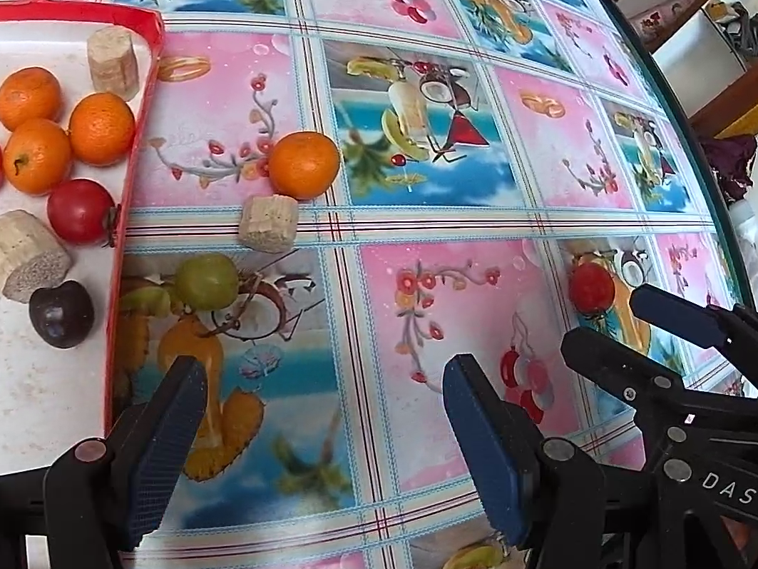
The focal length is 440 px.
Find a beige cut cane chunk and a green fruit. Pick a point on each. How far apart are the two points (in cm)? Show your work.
Beige cut cane chunk: pixel (114, 66), depth ~ 19.1 cm
Green fruit: pixel (205, 279), depth ~ 17.7 cm
Offset in the image plane ~ 11.9 cm
Depth offset = 19.1 - 17.7 = 1.4 cm
Total distance = sqrt(offset in the image plane**2 + depth offset**2) = sqrt(11.9**2 + 1.4**2) = 12.0 cm
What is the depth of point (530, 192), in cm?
27.8
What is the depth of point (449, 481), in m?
0.189
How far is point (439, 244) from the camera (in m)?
0.240
